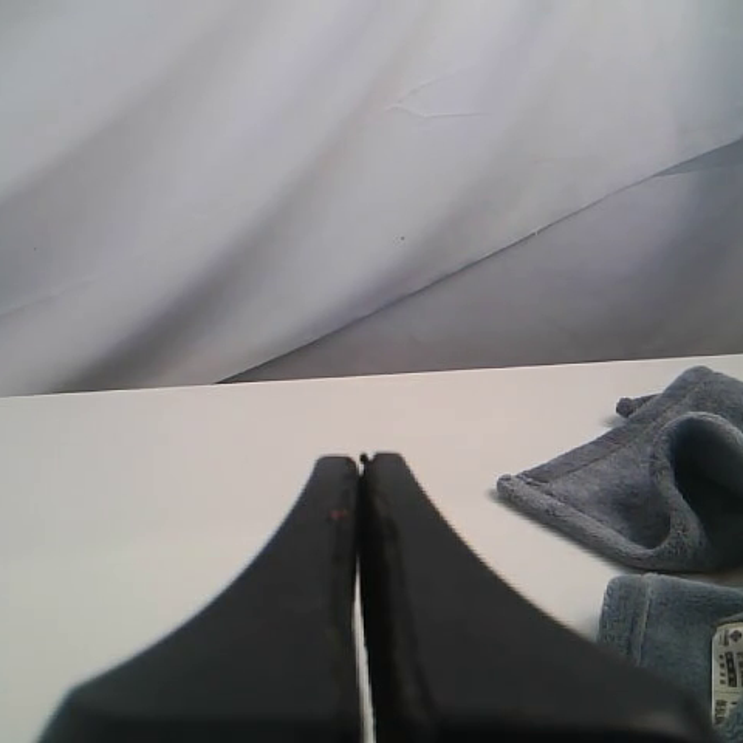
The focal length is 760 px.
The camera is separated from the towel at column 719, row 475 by 13.3 inches.
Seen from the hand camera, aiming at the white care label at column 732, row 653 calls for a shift down.
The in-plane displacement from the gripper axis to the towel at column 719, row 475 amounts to 6.3 inches to the right and 4.1 inches down.
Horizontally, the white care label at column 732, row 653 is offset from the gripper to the right.
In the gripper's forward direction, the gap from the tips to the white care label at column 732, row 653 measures 3.9 inches.
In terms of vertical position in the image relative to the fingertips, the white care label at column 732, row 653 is further down.
